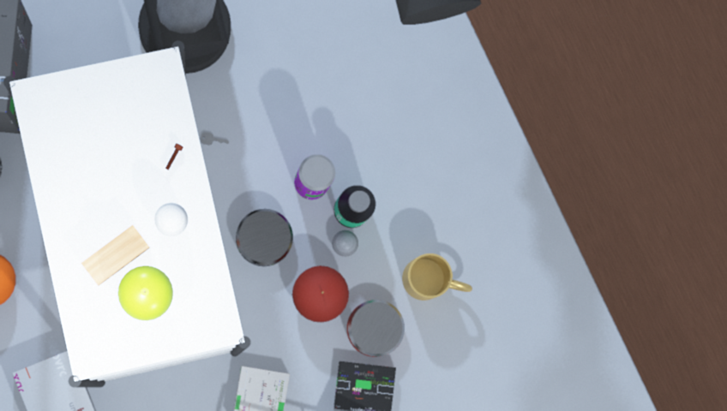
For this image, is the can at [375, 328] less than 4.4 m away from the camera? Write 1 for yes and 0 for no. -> 1
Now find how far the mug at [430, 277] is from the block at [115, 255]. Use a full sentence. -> Measured in 3D, the distance from the block at [115, 255] to the mug at [430, 277] is 0.73 m.
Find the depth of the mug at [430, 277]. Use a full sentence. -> Looking through the camera, the mug at [430, 277] is about 2.71 m away.
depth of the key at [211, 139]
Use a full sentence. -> The range from the camera to the key at [211, 139] is 2.70 m.
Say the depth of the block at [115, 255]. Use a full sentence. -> The block at [115, 255] appears at a camera distance of 2.10 m.
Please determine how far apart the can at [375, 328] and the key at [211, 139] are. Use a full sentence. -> In the real scene, the can at [375, 328] and the key at [211, 139] are separated by 0.38 m, point to point.
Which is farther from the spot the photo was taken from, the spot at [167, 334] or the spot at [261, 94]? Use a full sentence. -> Depth comparison of the spot at [167, 334] and the spot at [261, 94]: the farther is the spot at [261, 94].
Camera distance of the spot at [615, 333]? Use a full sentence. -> Relative to the camera, the spot at [615, 333] sits at a depth of 2.73 m.
